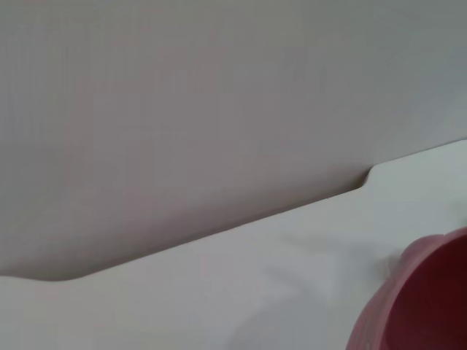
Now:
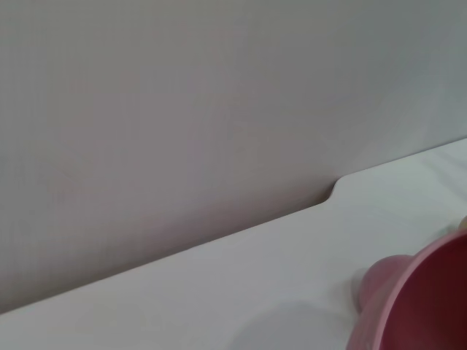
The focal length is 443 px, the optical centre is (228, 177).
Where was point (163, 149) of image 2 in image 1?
[225, 133]
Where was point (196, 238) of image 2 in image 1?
[243, 217]
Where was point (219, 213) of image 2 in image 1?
[264, 195]
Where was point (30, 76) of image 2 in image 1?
[129, 66]
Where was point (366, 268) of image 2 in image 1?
[401, 249]
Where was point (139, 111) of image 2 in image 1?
[210, 99]
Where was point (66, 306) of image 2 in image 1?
[139, 271]
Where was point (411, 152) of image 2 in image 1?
[439, 144]
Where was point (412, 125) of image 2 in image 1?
[442, 118]
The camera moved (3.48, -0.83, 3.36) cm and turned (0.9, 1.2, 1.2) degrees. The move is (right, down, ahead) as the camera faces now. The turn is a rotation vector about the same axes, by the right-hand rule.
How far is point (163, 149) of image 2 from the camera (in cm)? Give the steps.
Same point in image 1: (225, 133)
Lens distortion: small
With the camera's turn undone = (225, 133) rotated by (-0.9, -1.2, -1.2) degrees = (215, 140)
Parallax in x = 215 - 163 = 52 px
Pixels from centre = 215 - 228 = -13 px
Depth = (focal length * move right - pixels from centre * move ahead) / parallax = (443 * 3.48 - (-13) * 3.36) / 52 = (1541.64 - (-43.68)) / 52 = 1585.32 / 52 = 30.5 cm
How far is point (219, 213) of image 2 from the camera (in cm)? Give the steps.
Same point in image 1: (264, 195)
Lens distortion: small
With the camera's turn undone = (264, 195) rotated by (-0.9, -1.2, -1.2) degrees = (255, 201)
Parallax in x = 255 - 219 = 36 px
Pixels from centre = 255 - 228 = 27 px
Depth = (focal length * move right - pixels from centre * move ahead) / parallax = (443 * 3.48 - 27 * 3.36) / 36 = (1541.64 - 90.72) / 36 = 1450.92 / 36 = 40.3 cm
